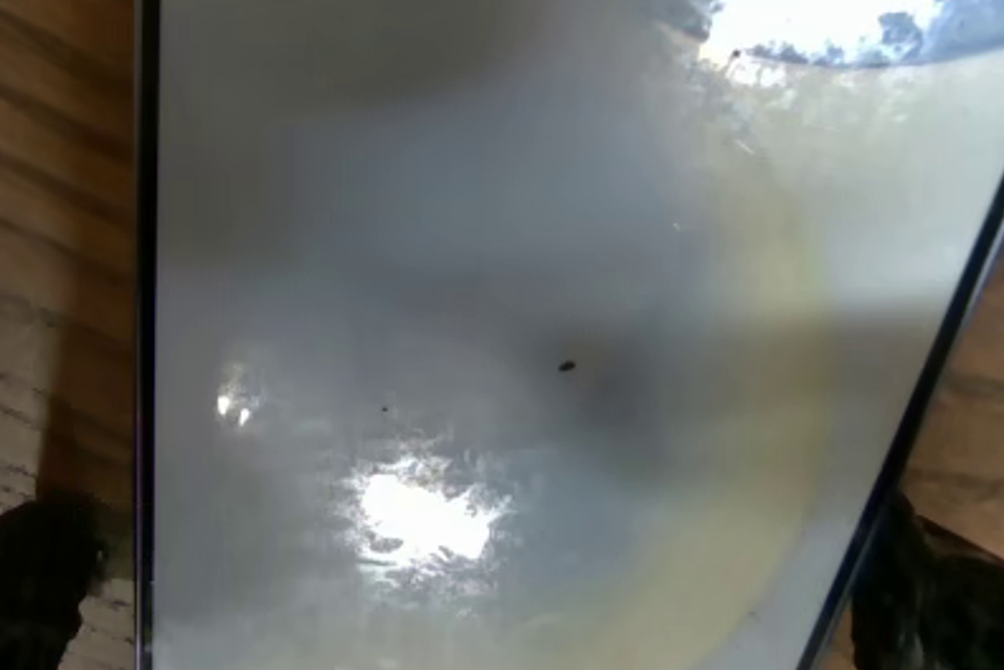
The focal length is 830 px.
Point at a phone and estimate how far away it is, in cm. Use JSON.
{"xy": [609, 64], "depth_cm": 6.7}
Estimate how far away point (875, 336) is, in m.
0.077
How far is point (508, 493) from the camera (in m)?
0.083
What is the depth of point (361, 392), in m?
0.079
